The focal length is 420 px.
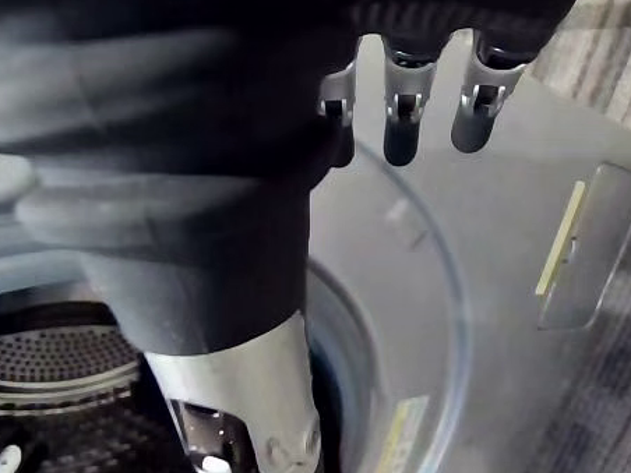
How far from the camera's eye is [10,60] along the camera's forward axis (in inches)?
1.90

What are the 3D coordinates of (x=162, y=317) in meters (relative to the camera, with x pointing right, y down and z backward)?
(-0.025, 0.013, -0.070)

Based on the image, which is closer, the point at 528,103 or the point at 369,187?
the point at 369,187

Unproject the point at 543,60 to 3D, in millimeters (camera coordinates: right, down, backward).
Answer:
(265, -204, -477)

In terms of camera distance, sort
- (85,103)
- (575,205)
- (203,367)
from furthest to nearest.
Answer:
(575,205) > (203,367) > (85,103)

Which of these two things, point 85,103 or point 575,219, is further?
point 575,219

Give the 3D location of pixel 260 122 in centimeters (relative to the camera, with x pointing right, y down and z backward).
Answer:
(-0.7, -1.5, -5.6)

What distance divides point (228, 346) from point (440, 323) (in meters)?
0.226

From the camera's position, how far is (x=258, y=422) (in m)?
0.086

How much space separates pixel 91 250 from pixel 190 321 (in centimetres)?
1.8

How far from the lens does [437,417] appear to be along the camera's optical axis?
30.7 cm

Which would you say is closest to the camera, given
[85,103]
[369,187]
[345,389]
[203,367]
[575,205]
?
[85,103]

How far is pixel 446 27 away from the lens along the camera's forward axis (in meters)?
0.074

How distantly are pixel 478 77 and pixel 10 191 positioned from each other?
15.7 cm

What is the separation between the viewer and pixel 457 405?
31.5 cm

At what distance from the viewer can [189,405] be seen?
82mm

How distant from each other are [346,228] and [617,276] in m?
0.339

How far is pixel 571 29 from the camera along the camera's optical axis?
0.453 m

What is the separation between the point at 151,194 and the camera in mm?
57

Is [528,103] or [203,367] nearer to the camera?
[203,367]

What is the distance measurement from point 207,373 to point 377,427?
0.237m

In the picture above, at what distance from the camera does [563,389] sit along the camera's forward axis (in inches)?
16.72

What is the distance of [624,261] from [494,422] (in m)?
0.202
